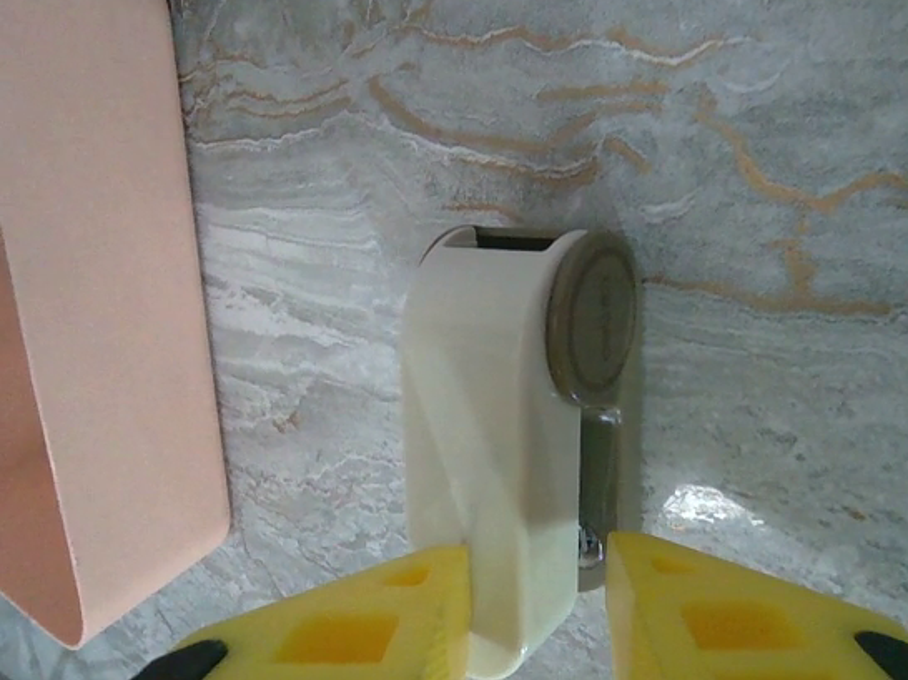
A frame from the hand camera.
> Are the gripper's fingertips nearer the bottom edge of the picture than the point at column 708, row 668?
No.
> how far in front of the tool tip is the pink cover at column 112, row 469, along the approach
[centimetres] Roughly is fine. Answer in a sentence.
Depth-wise, along the approach, the pink cover at column 112, row 469 lies in front of the fingers by 6 centimetres.
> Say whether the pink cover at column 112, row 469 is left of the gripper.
Yes
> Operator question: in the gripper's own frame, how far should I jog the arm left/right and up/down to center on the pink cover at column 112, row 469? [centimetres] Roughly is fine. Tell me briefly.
You'd move 10 centimetres to the left and 3 centimetres down.
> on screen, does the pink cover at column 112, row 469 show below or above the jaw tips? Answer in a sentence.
In the photo, the pink cover at column 112, row 469 is above the jaw tips.
